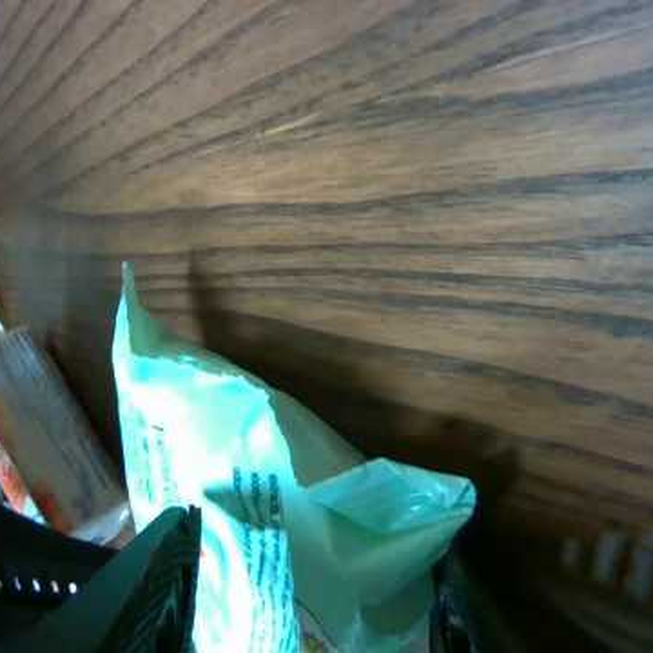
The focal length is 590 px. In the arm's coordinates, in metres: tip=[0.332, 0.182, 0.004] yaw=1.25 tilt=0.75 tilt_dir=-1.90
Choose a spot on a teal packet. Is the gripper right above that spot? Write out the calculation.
Teal packet: pixel (329, 525)
Where the gripper would land: (316, 540)
Gap right in the picture ≈ 0.008 m
Gap up in the picture ≈ 0.012 m
Picture right, in the arm's axes = (cos(yaw), sin(yaw)) = (cos(1.25), sin(1.25)) = (0.315, 0.949)
Picture up, in the arm's axes = (-sin(yaw), cos(yaw)) = (-0.949, 0.315)
Move = gap right × picture right + gap up × picture up = 0.008 × (0.315, 0.949) + 0.012 × (-0.949, 0.315) = (-0.009, 0.011) m
New position = tip + move = (0.332, 0.182) + (-0.009, 0.011) = (0.323, 0.193) m
Length of the move = √((-0.009)² + 0.011²) = 0.014 m
Lined up (within 0.02 m)? 0.014 < 0.02, so yes
